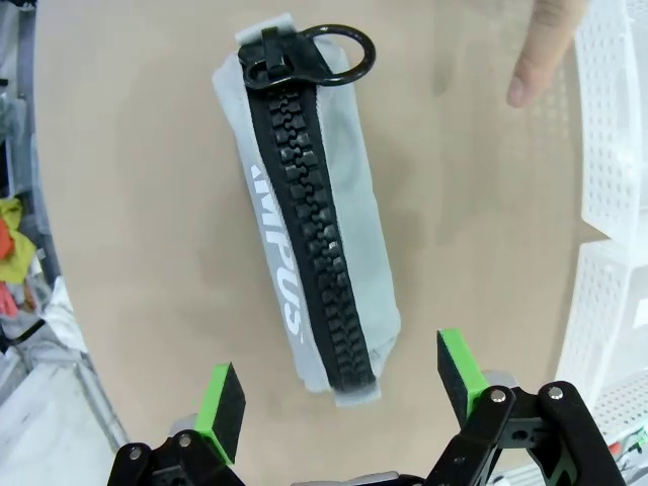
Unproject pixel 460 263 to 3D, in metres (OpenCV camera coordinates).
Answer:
(0.103, 0.011, 0.267)

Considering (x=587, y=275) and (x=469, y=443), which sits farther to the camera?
(x=587, y=275)

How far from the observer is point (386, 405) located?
0.306m

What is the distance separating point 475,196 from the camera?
0.251 meters

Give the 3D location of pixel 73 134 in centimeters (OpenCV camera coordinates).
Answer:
(-18.8, -8.6, 22.0)

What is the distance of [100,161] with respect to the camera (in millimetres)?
229

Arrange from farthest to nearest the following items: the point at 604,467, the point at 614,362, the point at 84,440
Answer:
the point at 84,440, the point at 614,362, the point at 604,467

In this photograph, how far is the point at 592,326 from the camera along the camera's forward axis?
0.245 m

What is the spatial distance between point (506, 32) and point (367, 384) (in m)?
0.260

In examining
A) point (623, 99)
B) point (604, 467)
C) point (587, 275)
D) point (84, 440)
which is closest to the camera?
point (604, 467)

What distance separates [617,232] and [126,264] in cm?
36.9

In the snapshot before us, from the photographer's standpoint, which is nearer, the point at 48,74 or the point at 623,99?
the point at 623,99

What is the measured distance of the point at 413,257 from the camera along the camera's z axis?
26.3 cm

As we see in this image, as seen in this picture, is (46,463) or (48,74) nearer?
(48,74)

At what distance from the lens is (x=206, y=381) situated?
289 mm

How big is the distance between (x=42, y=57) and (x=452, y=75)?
1.031ft

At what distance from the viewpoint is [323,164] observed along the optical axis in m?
0.148

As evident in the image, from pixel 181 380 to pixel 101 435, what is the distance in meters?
1.563

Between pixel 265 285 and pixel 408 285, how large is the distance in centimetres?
10.6

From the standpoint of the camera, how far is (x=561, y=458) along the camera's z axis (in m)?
0.072

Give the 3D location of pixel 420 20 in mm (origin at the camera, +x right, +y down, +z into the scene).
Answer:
(65, -156, 212)

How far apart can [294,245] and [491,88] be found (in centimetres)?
18.8

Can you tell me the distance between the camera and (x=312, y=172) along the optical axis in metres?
0.147
